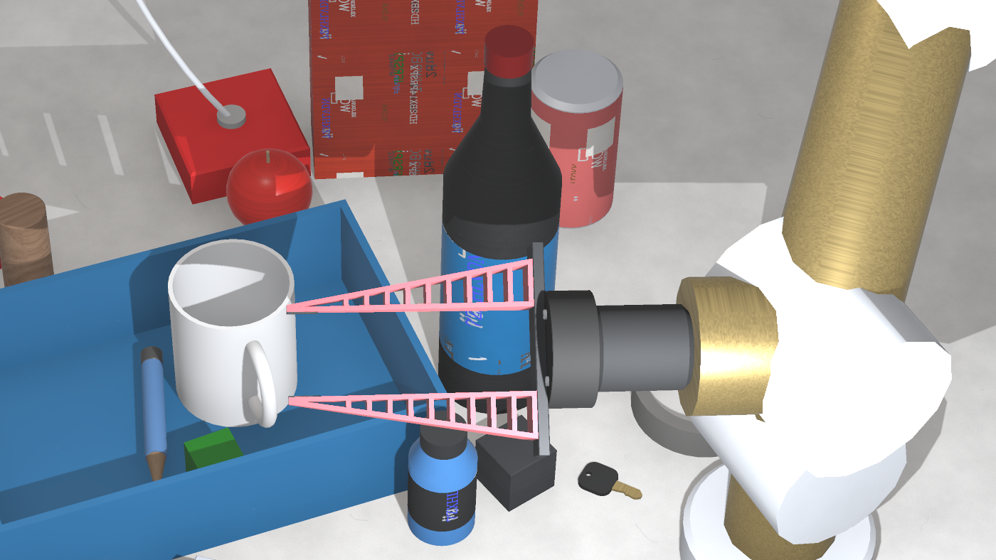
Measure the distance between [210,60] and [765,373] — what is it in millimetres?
815

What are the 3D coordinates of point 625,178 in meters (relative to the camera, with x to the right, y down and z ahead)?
(0.095, -0.075, 1.952)

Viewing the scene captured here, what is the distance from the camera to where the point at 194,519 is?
1674mm

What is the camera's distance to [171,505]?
1.66 metres

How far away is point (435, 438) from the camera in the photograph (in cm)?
165.2

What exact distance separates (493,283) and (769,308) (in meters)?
0.39

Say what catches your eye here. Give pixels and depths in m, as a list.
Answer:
- marker [154, 411]: 1.756 m
- bottle [496, 224]: 1.658 m

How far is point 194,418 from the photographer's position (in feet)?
5.82

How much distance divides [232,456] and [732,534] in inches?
12.84

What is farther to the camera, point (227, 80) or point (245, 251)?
point (227, 80)

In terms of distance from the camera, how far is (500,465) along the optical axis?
67.27 inches

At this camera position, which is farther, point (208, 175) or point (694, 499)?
point (208, 175)

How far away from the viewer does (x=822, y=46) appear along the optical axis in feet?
6.77

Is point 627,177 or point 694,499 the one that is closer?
point 694,499

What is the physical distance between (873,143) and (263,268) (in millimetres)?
560

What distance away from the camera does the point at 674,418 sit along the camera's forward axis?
175.9cm

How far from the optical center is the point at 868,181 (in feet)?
4.36

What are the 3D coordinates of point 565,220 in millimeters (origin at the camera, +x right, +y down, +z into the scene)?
(49, -43, 1903)
